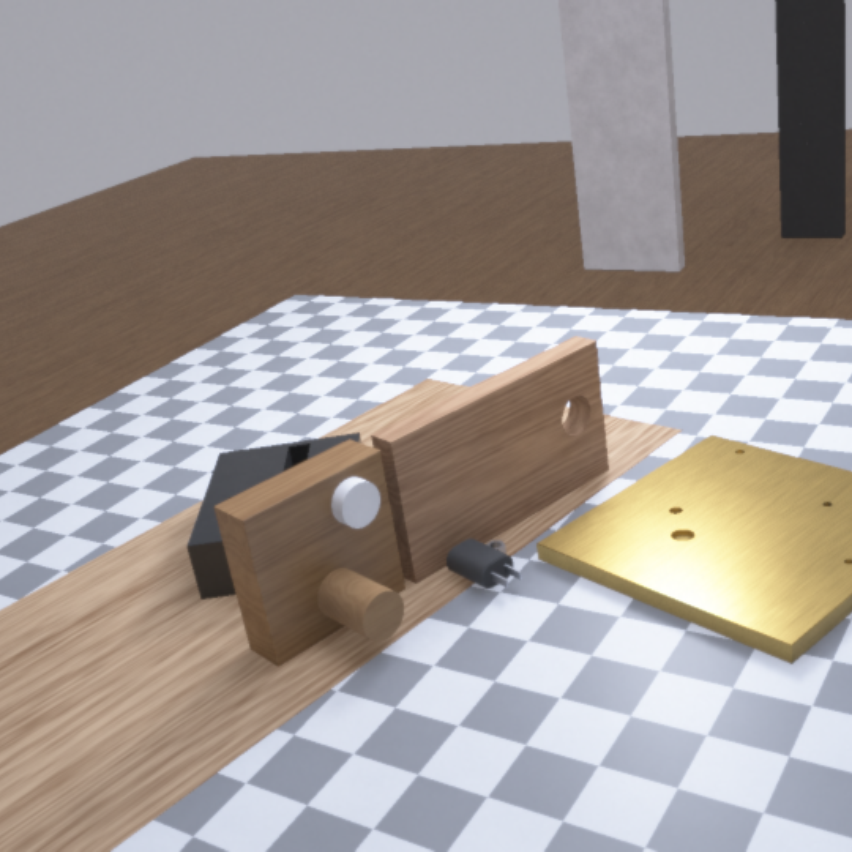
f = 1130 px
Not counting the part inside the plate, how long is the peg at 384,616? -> 4.9 cm
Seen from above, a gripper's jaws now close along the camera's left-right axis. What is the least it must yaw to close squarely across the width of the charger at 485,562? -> 36 degrees
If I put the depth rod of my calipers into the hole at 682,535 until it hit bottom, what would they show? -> 0.5 cm
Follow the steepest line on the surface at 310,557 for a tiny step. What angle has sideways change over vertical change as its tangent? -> 0 degrees
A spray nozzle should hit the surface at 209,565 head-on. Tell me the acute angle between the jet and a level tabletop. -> 0 degrees
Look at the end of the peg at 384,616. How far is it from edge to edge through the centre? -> 3.4 cm
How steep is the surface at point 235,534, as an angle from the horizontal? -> 90 degrees
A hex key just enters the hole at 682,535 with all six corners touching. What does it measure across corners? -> 1.7 cm
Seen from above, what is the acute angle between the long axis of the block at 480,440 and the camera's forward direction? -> 53 degrees
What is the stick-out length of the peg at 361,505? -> 1.1 cm
